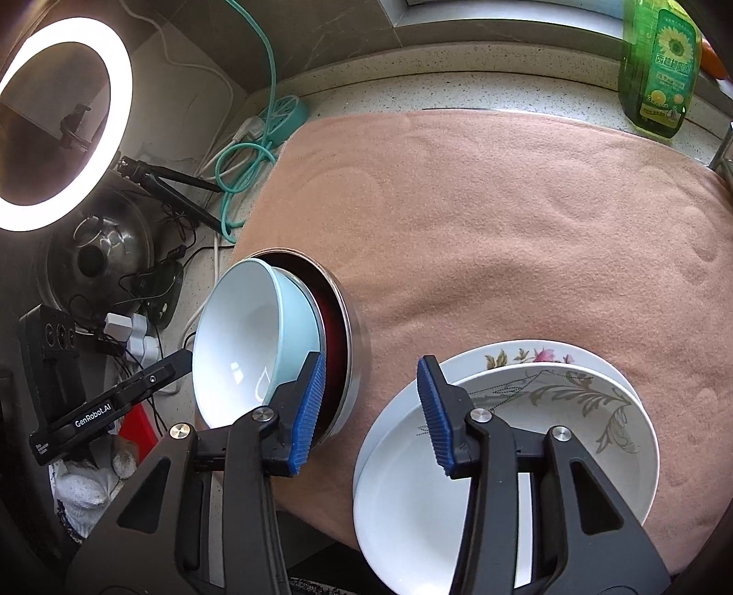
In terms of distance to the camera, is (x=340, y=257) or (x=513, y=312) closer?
(x=513, y=312)

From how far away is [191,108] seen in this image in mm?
366

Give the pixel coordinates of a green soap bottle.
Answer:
(660,69)

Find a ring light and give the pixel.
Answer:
(64, 119)

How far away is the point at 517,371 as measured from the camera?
11.8 cm

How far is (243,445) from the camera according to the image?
0.063 metres

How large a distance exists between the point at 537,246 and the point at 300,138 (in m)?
0.298

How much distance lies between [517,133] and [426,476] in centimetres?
28.5

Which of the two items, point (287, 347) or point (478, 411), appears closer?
point (478, 411)

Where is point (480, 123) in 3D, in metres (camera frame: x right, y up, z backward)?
(0.109, 0.161, -0.224)

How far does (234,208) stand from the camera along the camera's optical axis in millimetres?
402

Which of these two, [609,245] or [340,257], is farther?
[340,257]

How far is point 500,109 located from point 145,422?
74.8cm

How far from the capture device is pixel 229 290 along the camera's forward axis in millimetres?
174

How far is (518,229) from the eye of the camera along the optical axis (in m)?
0.183

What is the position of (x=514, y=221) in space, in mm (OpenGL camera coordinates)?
(109, 51, -186)

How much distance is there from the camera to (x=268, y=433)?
0.233 feet

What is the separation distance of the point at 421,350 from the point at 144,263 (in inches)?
23.02

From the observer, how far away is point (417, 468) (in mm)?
148
